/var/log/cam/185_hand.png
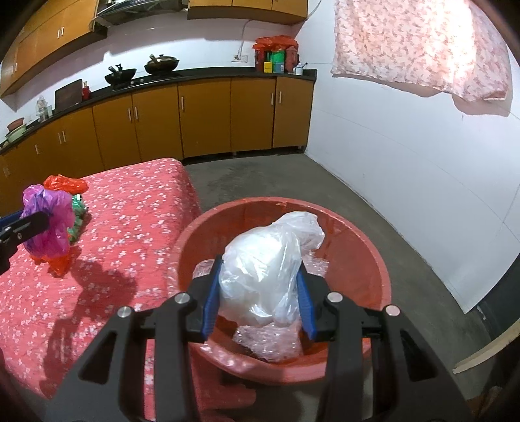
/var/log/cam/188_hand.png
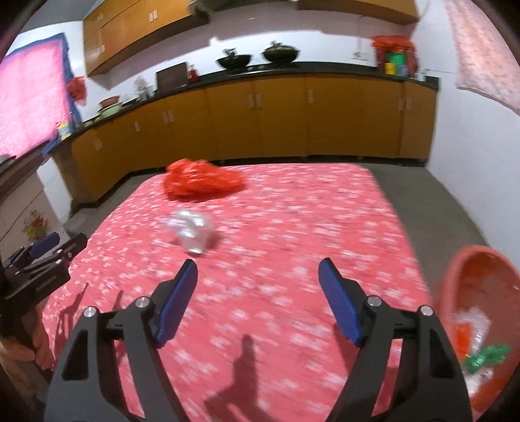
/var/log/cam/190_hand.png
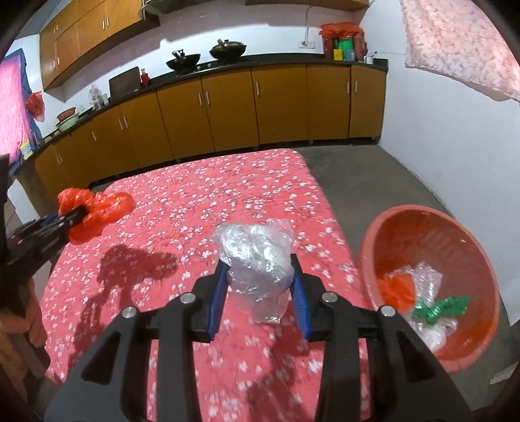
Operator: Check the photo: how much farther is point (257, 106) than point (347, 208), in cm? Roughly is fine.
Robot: 35 centimetres.
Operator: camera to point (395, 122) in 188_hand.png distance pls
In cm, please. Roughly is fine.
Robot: 118 centimetres.
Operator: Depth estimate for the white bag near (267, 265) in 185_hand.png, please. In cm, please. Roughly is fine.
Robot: 10 centimetres.
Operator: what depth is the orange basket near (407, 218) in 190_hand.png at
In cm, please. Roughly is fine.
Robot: 27 centimetres.
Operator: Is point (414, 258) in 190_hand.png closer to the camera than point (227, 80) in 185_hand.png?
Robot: Yes.
